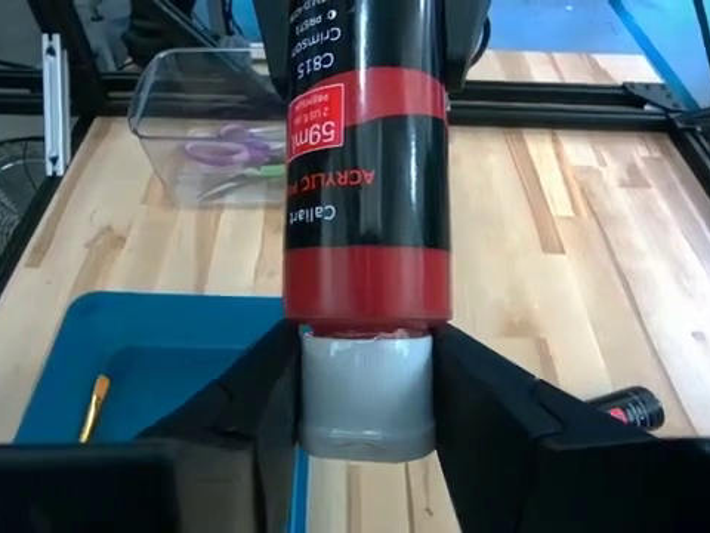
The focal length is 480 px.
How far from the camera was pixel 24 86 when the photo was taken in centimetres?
59.8

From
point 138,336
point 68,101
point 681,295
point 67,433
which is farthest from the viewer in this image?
point 68,101

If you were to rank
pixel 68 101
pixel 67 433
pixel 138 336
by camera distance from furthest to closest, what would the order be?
pixel 68 101
pixel 138 336
pixel 67 433

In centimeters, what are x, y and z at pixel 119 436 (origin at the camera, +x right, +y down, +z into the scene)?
(-17.9, 12.8, 35.3)

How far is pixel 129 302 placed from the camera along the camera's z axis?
356mm

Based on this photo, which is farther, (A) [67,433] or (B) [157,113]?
(B) [157,113]

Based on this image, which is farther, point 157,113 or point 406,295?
point 157,113

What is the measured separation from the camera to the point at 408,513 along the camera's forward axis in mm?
339

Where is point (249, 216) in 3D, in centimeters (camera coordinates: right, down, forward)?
(-11.1, -5.2, 49.9)

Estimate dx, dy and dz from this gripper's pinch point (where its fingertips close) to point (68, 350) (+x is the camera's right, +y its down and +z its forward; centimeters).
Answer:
(-21.2, 4.3, 22.7)

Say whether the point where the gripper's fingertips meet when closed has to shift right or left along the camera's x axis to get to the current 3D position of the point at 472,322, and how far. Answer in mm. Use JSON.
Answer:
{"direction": "right", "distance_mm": 101}

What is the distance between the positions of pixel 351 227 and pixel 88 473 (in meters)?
0.06

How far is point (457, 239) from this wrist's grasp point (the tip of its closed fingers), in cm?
40.3

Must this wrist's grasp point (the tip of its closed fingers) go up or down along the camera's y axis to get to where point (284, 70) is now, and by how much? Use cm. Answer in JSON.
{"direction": "up", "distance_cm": 5.8}

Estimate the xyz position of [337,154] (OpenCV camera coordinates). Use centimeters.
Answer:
(-0.3, -2.0, 8.4)

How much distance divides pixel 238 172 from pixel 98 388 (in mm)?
246

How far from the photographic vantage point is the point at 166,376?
1.263 ft

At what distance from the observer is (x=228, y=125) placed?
0.57m

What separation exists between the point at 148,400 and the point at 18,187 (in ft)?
2.83

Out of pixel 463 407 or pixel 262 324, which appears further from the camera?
pixel 262 324

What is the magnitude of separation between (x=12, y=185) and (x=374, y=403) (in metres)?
1.17

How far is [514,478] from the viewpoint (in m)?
0.07

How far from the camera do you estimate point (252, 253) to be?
1.538 feet

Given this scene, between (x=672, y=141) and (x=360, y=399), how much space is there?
0.68 metres

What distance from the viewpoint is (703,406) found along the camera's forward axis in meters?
0.40

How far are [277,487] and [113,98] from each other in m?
0.64

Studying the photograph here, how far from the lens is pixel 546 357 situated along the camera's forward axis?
42.1 centimetres
